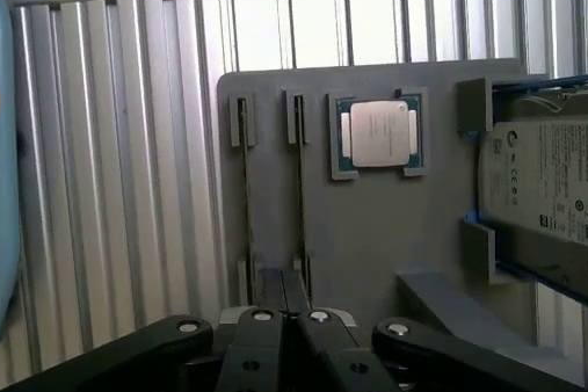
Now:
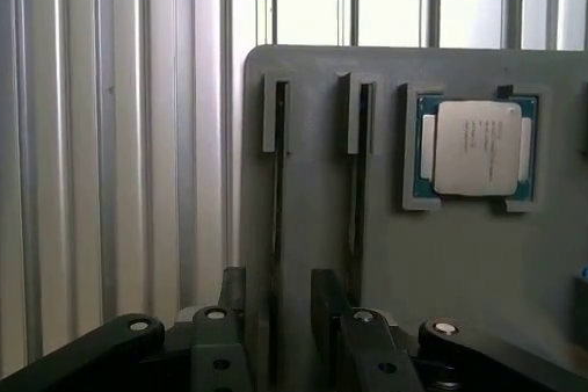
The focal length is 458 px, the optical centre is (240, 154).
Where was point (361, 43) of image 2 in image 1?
[297, 65]
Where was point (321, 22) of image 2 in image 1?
[269, 52]
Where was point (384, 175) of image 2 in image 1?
[319, 157]
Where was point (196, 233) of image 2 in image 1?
[191, 207]
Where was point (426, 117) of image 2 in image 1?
[343, 115]
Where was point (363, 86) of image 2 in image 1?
[296, 97]
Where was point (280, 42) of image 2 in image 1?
[240, 69]
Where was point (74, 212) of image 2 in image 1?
[105, 199]
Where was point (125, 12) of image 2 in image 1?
[131, 55]
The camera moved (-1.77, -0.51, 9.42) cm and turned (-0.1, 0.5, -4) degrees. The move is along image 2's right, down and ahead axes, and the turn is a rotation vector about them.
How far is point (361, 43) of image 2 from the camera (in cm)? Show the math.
Match in image 1: (297, 65)
Lens distortion: small
Without the rotation = (297, 65) rotated by (0.1, -0.5, 4) degrees = (299, 68)
Parallax in x = 299 − 361 = -62 px
Pixels from centre = 299 − 240 = 59 px
Depth = (focal length × move right − pixels from centre × move ahead) / parallax = (458 × (-1.77) − 59 × 9.42) / (-62) = (-810.66 − 555.78) / (-62) = -1366.44 / (-62) = 22.0 cm
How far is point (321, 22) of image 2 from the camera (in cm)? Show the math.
Match in image 1: (269, 52)
Lens distortion: small
Without the rotation = (269, 52) rotated by (0.1, -0.5, 4) degrees = (272, 53)
Parallax in x = 272 − 321 = -49 px
Pixels from centre = 272 − 240 = 32 px
Depth = (focal length × move right − pixels from centre × move ahead) / parallax = (458 × (-1.77) − 32 × 9.42) / (-49) = (-810.66 − 301.44) / (-49) = -1112.1 / (-49) = 22.7 cm
